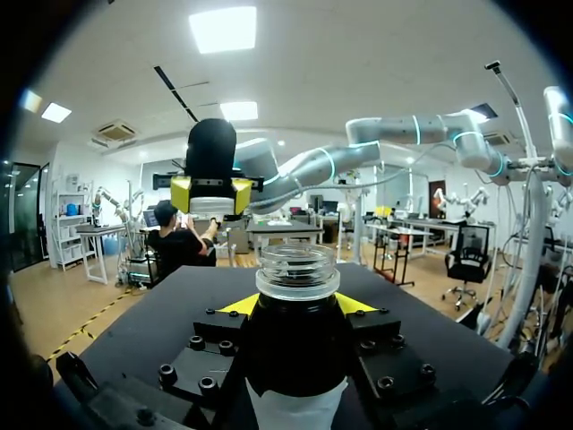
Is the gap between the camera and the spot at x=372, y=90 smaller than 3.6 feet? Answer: No
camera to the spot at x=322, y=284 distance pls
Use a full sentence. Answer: The spot at x=322, y=284 appears at a camera distance of 0.3 feet.
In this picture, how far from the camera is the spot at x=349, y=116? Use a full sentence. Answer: From where the picture was taken, the spot at x=349, y=116 is about 9.4 feet away.
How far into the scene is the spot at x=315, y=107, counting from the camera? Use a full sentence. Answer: The z-distance from the camera to the spot at x=315, y=107 is 8.5 feet.
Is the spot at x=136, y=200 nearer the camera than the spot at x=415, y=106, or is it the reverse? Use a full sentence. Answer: When the spot at x=136, y=200 and the spot at x=415, y=106 are compared by distance to the camera, the closer is the spot at x=415, y=106.
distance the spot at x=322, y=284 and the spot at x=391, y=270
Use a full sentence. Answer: The Euclidean distance from the spot at x=322, y=284 to the spot at x=391, y=270 measures 10.5 feet.
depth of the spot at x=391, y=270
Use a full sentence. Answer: From where the picture was taken, the spot at x=391, y=270 is about 9.0 feet away.
